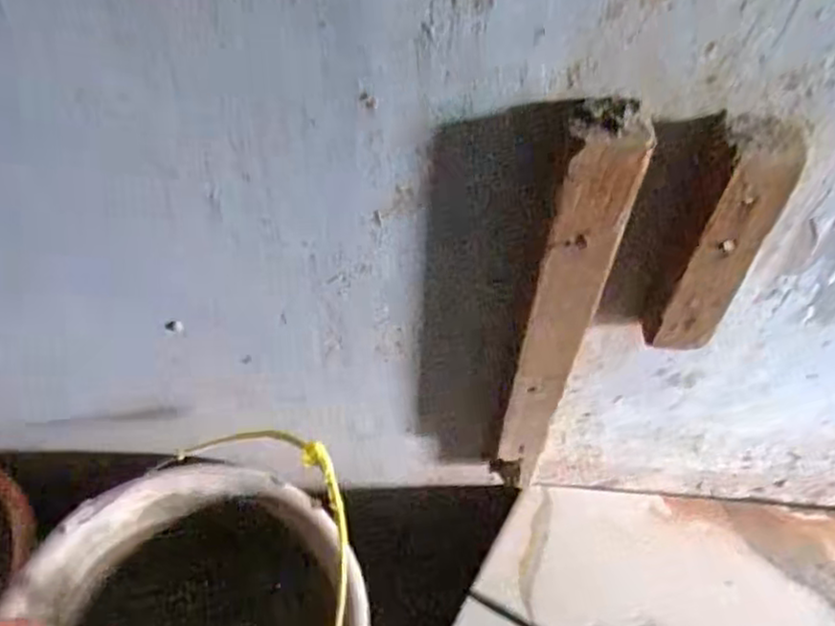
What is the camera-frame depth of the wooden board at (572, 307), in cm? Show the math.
Edge pixels: (614, 98), (530, 482)
Actual span across the line of sight ≈ 24.9 cm
Span in the image = sqrt((614 - 530)^2 + (482 - 98)^2) = 393 px
Focal length ≈ 710 px
Distance = focal length * actual span / span in the image = 710 * 24.9 / 393 = 45.0 cm
